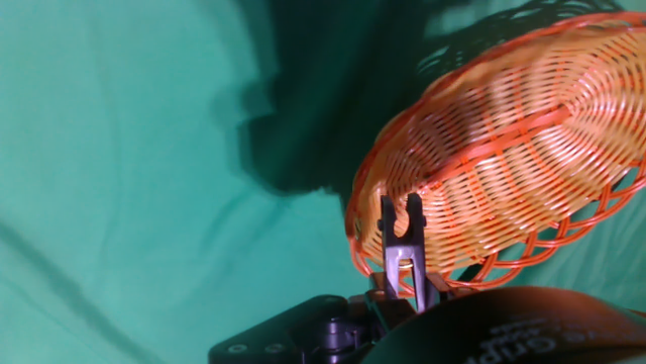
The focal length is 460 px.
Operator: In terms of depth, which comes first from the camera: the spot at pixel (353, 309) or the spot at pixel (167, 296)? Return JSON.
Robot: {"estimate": "spot at pixel (353, 309)"}
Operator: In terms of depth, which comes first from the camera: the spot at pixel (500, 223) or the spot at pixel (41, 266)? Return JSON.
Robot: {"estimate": "spot at pixel (41, 266)"}
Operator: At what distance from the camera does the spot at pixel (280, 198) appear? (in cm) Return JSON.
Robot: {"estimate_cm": 26.5}
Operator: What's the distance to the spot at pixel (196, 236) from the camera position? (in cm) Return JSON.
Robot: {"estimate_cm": 26.2}
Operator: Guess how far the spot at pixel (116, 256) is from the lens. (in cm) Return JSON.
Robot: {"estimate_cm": 25.4}
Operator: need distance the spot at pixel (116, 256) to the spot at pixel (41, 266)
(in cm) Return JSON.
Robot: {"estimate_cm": 3.7}
